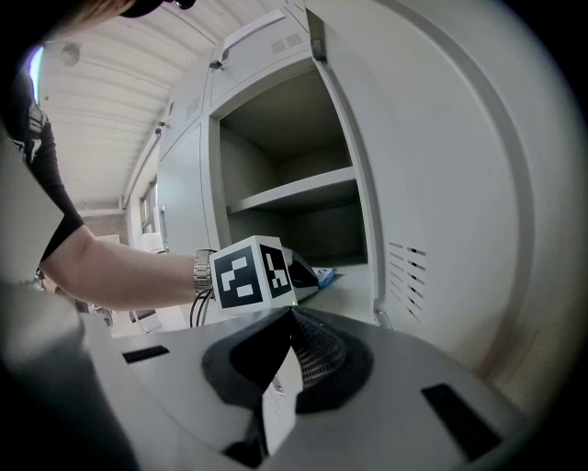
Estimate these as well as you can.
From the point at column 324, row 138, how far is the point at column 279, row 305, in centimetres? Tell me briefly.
Just about 54 cm.

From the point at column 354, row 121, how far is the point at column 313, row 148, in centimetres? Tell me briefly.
Just about 43 cm.

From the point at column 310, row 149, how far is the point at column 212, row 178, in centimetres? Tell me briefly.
Just about 42 cm.

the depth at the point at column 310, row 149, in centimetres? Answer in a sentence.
The depth is 51 cm.

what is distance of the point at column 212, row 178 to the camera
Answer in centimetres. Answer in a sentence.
I'd estimate 24 cm.

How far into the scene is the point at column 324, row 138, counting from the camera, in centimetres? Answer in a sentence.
It's about 44 cm away.

